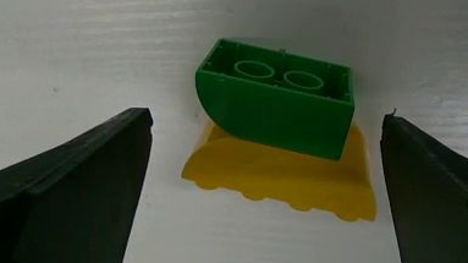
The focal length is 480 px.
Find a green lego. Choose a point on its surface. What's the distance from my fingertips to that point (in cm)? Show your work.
Where the fingertips would meet: pixel (262, 124), depth ≈ 14.9 cm
Green lego: pixel (273, 97), depth ≈ 14.0 cm
Ahead = object depth − fingertip depth = 14.0 − 14.9 = -0.9 cm
Right of the fingertips ≈ 0.3 cm
Down from the fingertips ≈ -0.9 cm
Distance = √(ahead² + right² + down²) = √((-0.9)² + 0.3² + (-0.9)²) = 1.3 cm
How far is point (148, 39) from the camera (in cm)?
17.0
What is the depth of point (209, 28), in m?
0.167
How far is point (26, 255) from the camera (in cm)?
8.0
